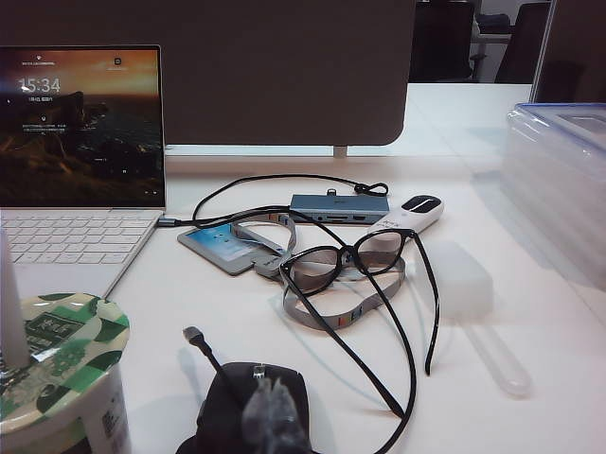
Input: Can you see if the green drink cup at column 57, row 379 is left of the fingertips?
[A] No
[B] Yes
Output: [B]
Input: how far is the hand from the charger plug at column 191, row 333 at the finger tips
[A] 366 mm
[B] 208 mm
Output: [B]
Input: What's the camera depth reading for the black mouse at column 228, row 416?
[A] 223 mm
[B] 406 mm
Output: [A]
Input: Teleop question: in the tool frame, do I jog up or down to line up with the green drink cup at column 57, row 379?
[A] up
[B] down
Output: [B]
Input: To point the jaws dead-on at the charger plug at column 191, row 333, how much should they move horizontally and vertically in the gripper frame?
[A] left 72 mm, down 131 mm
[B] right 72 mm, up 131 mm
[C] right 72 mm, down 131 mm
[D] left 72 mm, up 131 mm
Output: [A]
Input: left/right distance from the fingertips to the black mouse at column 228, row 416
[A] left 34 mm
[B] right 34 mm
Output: [A]
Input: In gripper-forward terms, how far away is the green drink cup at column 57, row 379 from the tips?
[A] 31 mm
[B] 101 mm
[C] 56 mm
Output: [C]
